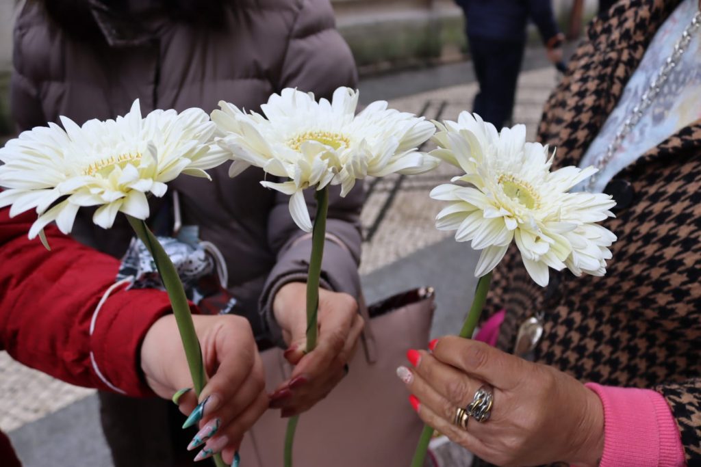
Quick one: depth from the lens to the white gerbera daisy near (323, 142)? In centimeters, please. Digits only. 37.1
